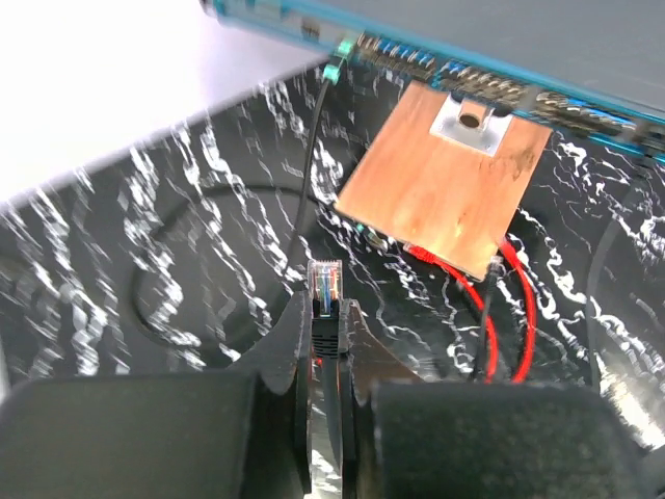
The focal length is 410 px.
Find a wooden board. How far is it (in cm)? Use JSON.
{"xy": [442, 197], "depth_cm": 55.9}
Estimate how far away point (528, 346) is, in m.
0.492
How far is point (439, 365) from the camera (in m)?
0.492
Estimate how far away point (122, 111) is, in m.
0.591
